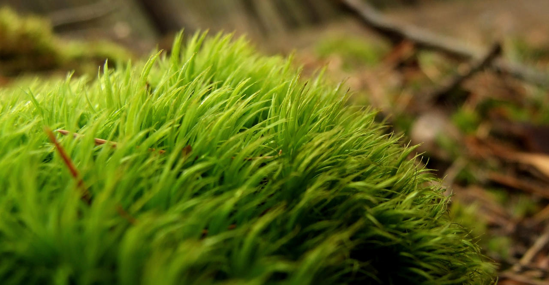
**open gripper how much for the brown pine needle at pixel [101, 140]?**
0.1 cm

**Estimate the camera's range to the brown pine needle at pixel [101, 140].**
9.2 cm

